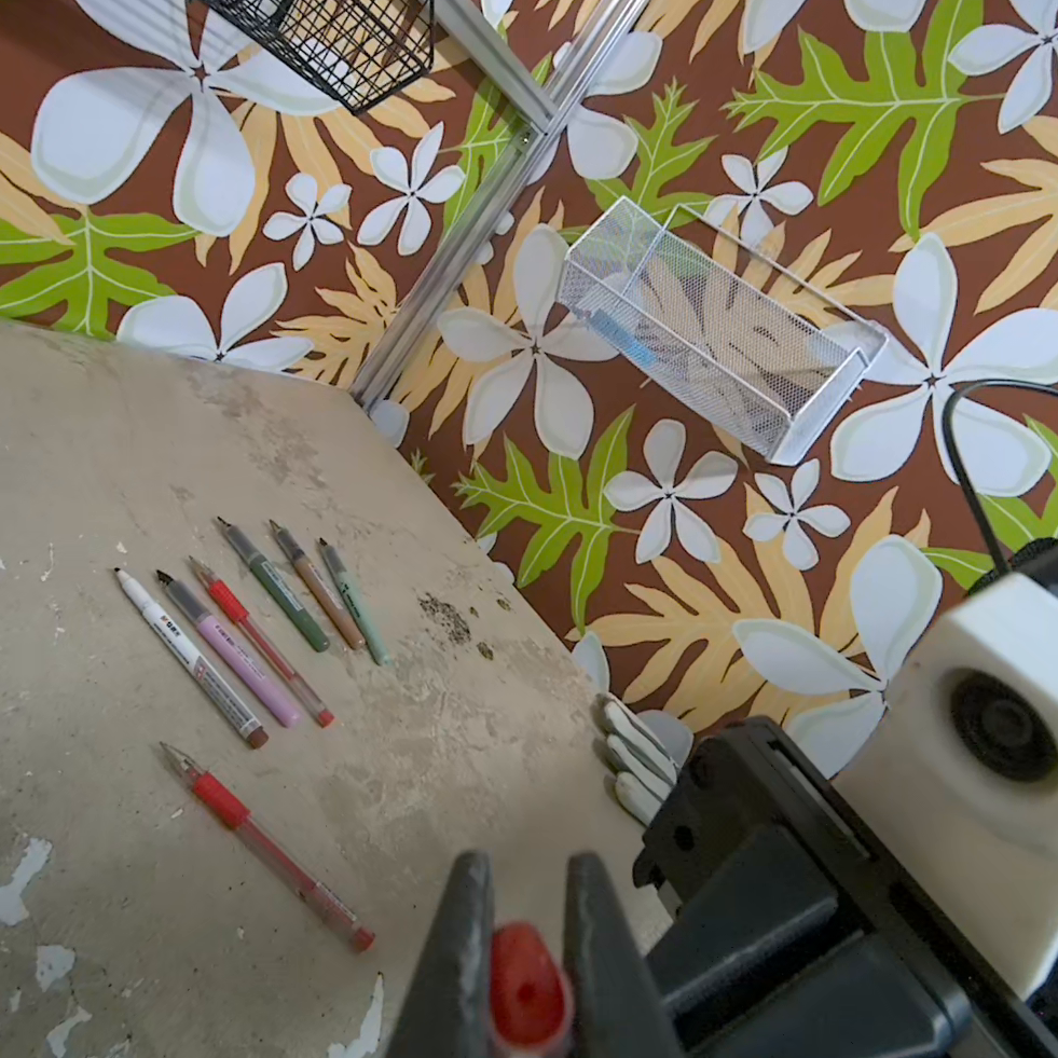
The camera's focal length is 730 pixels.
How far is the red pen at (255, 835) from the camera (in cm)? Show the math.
Actual span ≈ 13.7 cm
Edge pixels: (163, 744), (368, 947)
Apparent span = √((368 − 163)² + (947 − 744)²) = 289 px
Distance = focal length × actual span ÷ apparent span = 730 × 13.7 ÷ 289 = 34.6 cm
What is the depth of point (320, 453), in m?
0.719
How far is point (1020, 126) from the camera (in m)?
0.641
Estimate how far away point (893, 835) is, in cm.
16.1
